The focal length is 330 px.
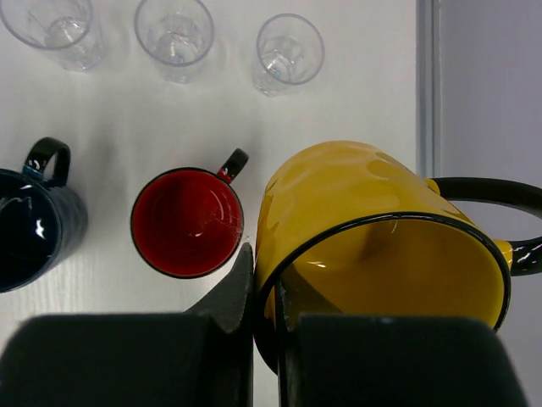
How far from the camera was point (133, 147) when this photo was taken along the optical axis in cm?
33.0

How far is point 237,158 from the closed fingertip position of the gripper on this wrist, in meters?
0.15

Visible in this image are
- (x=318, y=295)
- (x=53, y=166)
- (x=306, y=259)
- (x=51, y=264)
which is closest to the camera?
(x=318, y=295)

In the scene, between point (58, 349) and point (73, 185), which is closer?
point (58, 349)

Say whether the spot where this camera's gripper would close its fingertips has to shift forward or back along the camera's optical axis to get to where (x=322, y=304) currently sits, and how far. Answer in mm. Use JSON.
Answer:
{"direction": "back", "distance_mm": 67}

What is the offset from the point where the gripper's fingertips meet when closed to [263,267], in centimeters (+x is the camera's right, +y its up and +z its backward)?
(0.0, 0.1, 4.8)

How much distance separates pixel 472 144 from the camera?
418mm

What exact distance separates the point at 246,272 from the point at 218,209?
0.23 meters

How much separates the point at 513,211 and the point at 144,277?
0.41m

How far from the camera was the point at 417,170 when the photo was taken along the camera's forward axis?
42.0 cm

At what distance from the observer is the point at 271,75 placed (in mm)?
363

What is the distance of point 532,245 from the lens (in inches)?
4.23

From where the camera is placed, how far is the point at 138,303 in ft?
1.10

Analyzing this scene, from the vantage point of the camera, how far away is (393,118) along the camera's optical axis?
0.41 m

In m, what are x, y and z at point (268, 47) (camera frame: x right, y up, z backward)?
(-0.001, 0.164, -0.345)

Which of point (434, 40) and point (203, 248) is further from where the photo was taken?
point (434, 40)

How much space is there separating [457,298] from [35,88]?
37.3 cm

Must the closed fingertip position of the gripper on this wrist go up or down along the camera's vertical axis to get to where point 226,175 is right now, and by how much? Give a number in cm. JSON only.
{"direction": "up", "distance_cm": 4.5}

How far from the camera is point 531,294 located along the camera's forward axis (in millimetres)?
352

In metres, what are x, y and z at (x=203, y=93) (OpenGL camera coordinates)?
(-0.069, 0.116, -0.346)

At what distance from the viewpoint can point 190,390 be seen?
33 mm

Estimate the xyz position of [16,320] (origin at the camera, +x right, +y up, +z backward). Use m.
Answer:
(-0.238, -0.109, -0.308)

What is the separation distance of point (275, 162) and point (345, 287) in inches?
8.99

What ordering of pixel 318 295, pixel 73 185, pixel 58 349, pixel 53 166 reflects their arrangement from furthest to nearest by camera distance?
pixel 73 185 → pixel 53 166 → pixel 318 295 → pixel 58 349

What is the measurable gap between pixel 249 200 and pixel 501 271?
0.28 m

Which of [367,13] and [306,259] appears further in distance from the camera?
[367,13]
